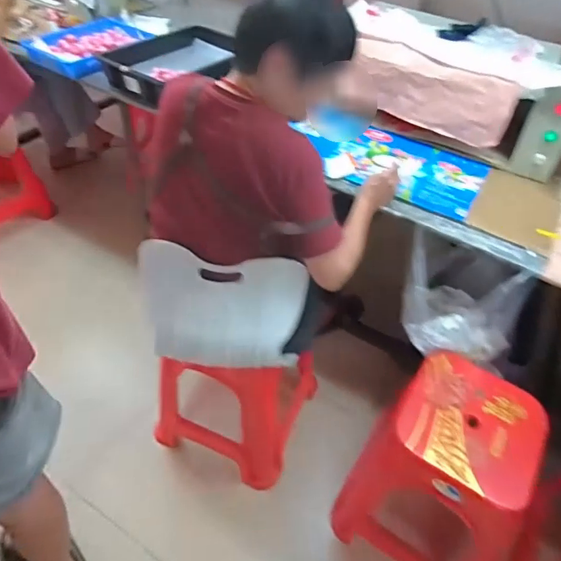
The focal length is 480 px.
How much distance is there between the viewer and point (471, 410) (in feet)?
3.542

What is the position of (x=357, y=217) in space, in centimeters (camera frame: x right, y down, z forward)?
(18.0, -14.9, 106.2)

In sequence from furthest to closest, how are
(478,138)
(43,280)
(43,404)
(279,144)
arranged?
(43,280) → (478,138) → (43,404) → (279,144)

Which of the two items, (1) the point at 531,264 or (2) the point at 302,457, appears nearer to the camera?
(1) the point at 531,264

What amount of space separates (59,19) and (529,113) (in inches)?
72.09

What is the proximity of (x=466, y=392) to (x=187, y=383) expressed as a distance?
2.907 ft

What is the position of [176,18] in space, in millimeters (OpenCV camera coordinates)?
(-466, -1198, 2079)

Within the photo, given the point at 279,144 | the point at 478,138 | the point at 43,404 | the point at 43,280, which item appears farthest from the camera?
the point at 43,280

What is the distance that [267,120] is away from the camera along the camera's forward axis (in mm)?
794

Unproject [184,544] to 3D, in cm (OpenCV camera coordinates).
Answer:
(-28.0, 79.2, 159.4)

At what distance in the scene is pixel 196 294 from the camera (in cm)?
101.2

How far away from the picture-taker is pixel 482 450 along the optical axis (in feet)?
3.366

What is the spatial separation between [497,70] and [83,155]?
6.256 ft

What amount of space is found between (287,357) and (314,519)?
774mm

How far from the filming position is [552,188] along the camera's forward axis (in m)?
1.308

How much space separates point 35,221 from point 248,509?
1364mm

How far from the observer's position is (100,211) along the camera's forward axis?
251.8 centimetres

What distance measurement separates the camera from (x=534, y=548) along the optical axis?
4.382 ft

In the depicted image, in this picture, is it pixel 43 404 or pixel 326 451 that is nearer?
pixel 43 404

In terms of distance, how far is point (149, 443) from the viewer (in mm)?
1627

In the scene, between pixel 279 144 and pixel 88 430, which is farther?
pixel 88 430

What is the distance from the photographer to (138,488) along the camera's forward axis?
1600 millimetres

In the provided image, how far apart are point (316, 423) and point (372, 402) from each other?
0.198m
